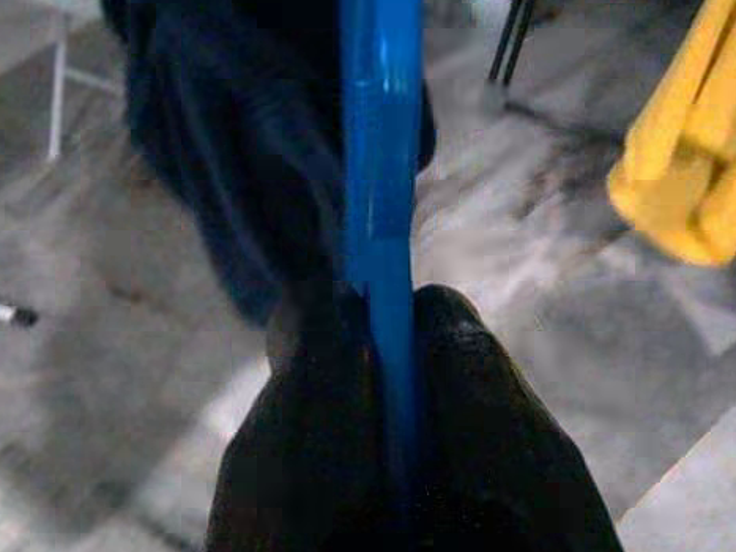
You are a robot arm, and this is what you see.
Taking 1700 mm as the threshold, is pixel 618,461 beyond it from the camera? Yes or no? No.
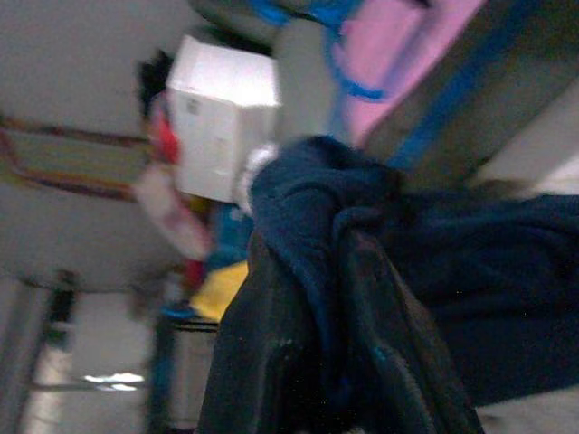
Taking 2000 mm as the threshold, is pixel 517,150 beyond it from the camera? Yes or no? No.
